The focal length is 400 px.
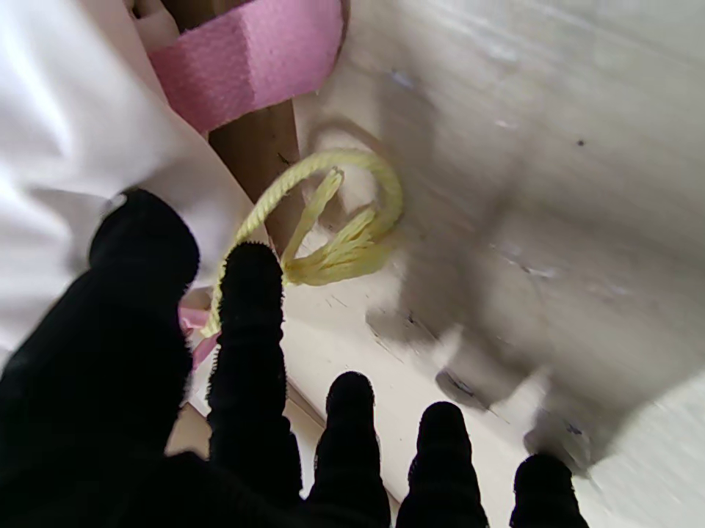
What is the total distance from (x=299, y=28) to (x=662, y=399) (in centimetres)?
12.5

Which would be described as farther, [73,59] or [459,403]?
[459,403]

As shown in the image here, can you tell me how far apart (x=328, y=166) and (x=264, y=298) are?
0.160 ft

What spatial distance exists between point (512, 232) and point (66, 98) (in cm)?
11.1

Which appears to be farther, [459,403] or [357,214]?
[459,403]

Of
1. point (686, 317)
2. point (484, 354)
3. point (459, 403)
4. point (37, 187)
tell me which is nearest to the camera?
point (686, 317)

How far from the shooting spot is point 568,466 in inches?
5.43

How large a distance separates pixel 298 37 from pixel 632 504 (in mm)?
171

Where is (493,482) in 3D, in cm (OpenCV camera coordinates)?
(7.2, 11.0, 19.8)

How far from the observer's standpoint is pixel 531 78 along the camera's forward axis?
7.3cm

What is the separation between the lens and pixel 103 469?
0.05 m

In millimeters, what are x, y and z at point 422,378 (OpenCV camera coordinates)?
(33, 54, 188)

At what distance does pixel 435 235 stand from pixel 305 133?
5.9 cm

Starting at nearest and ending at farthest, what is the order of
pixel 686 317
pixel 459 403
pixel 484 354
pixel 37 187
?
pixel 686 317, pixel 37 187, pixel 484 354, pixel 459 403

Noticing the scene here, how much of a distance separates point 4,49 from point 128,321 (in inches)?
2.93

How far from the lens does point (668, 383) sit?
3.48 inches

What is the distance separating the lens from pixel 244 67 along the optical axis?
0.366 feet

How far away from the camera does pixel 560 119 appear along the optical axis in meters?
0.07

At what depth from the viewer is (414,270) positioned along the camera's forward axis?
0.14m

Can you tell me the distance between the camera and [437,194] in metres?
0.11

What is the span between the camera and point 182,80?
115 millimetres

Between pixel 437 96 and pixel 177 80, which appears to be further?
pixel 177 80

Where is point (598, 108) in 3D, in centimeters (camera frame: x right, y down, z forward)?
(4.2, -2.7, 6.8)
